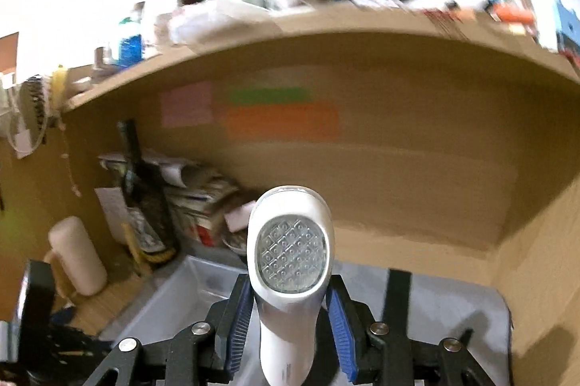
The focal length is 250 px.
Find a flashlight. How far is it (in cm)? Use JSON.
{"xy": [290, 230], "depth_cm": 10.4}
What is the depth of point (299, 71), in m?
0.336
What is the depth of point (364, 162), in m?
0.376
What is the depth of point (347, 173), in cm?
39.6
